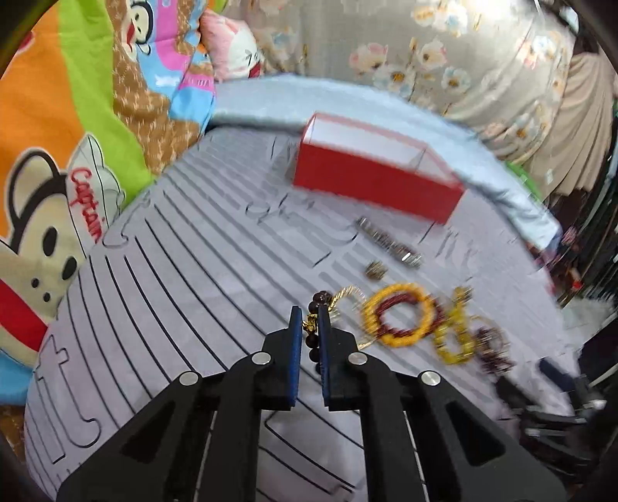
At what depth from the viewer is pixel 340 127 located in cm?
39.1

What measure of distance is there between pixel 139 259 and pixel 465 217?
0.461 m

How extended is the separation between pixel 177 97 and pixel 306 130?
33.0 cm

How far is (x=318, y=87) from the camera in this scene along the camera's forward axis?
0.861 meters

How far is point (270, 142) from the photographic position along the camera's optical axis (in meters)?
0.391

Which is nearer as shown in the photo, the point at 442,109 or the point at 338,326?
the point at 338,326

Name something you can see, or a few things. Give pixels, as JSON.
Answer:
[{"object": "dark round-bead bracelet", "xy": [316, 309]}]

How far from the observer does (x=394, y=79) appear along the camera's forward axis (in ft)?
3.012

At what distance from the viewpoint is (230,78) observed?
2.329 feet

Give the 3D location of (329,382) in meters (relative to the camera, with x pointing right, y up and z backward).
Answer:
(0.007, -0.043, -0.070)

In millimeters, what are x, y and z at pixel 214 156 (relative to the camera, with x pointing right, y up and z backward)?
(-143, 142, -321)

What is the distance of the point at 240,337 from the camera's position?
15.2cm

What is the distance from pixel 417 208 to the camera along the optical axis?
30.1cm

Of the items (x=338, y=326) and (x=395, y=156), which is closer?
(x=338, y=326)

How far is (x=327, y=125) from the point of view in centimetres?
39.0

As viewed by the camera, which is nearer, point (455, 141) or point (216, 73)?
point (216, 73)

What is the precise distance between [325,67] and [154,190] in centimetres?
110.6

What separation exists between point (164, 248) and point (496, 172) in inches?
38.49
